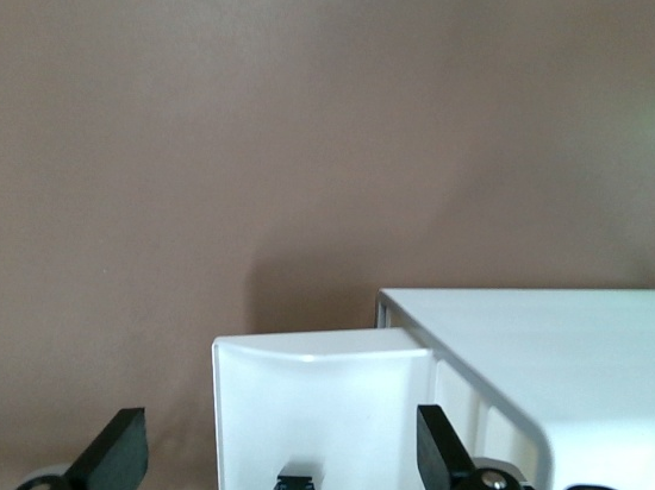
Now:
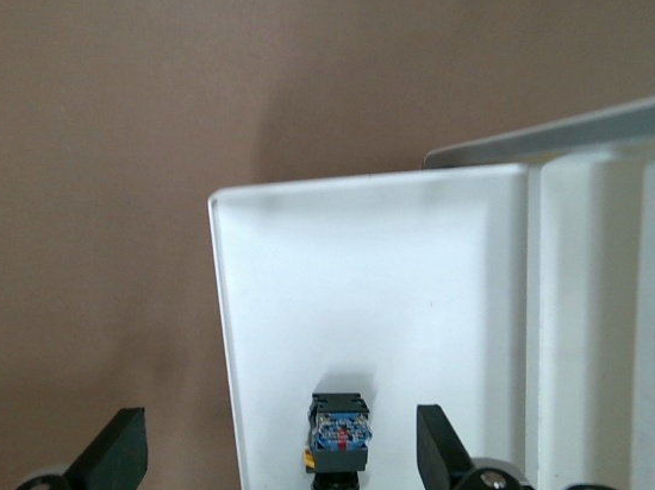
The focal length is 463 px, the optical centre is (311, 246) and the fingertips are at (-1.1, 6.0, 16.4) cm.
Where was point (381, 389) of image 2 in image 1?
[327, 475]
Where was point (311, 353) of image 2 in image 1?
[279, 447]
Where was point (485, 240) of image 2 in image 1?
[408, 385]
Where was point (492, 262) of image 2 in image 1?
[413, 396]
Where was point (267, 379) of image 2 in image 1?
[245, 464]
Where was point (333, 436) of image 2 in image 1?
out of view
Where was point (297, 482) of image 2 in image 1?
out of view
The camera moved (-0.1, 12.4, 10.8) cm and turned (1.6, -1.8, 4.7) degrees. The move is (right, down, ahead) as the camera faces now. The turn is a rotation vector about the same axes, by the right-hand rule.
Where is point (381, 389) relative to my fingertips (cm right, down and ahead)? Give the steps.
Same point in image 1: (327, 475)
Lens distortion: small
Corrected for the turn = (327, 475) rotated by (-1.6, 1.8, -4.7) degrees = (361, 489)
Parallax in y = 489 - 389 = 100 px
Pixels from centre = 489 - 246 = 243 px
Depth = (focal length · move down - pixels from centre · move ahead) / parallax = (463 · 12.4 - 243 · 10.8) / 100 = (5741.2 - 2624.4) / 100 = 3116.8 / 100 = 31.2 cm
Right of the camera = (x - centre x) · depth / focal length = (381 - 311) · 31.2 / 463 = 4.7 cm
Down from the camera = (y - centre y) · depth / focal length = (389 - 246) · 31.2 / 463 = 9.6 cm
Offset = (right, down, depth) - fingertips = (4.7, 9.6, 31.2) - (-1.1, 6.0, 16.4) = (5.8, 3.6, 14.8) cm
Is that point where the fingertips would close? no
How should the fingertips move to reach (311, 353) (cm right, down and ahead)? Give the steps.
Same point in image 1: (279, 447)
Lens distortion: small
Corrected for the turn = (279, 447) rotated by (-1.6, 1.8, -4.7) degrees = (311, 464)
Parallax in y = 464 - 353 = 111 px
Pixels from centre = 464 - 246 = 218 px
Depth = (focal length · move down - pixels from centre · move ahead) / parallax = (463 · 12.4 - 218 · 10.8) / 111 = (5741.2 - 2354.4) / 111 = 3386.8 / 111 = 30.5 cm
Right of the camera = (x - centre x) · depth / focal length = (311 - 311) · 30.5 / 463 = 0.0 cm
Down from the camera = (y - centre y) · depth / focal length = (353 - 246) · 30.5 / 463 = 7.0 cm
Offset = (right, down, depth) - fingertips = (0.0, 7.0, 30.5) - (-1.1, 6.0, 16.4) = (1.1, 1.0, 14.1) cm
Is that point where the fingertips would close? no
